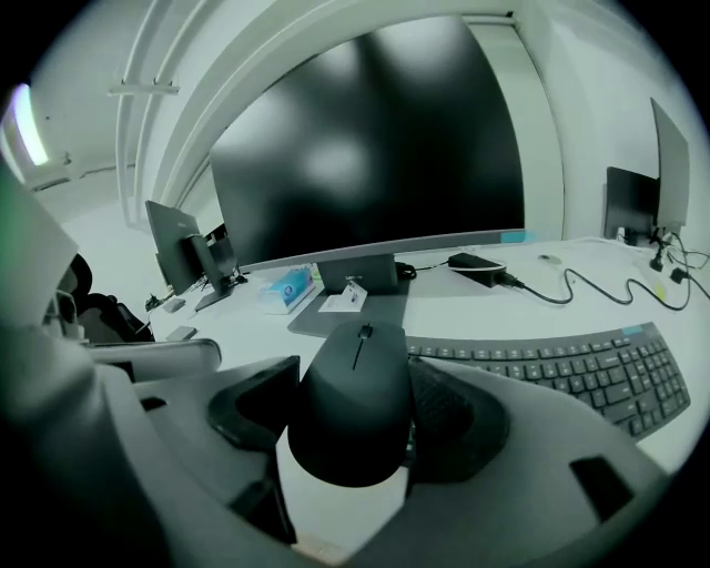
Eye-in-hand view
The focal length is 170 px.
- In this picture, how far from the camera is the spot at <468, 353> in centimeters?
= 14.6
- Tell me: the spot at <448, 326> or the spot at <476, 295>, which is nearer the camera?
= spot at <448, 326>
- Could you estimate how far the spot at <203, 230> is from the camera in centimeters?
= 141.9
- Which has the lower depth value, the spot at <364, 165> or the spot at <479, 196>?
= spot at <479, 196>
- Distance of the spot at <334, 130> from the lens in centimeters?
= 17.3
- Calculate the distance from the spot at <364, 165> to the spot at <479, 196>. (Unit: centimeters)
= 13.9
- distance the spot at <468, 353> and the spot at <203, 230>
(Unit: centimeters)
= 226.1
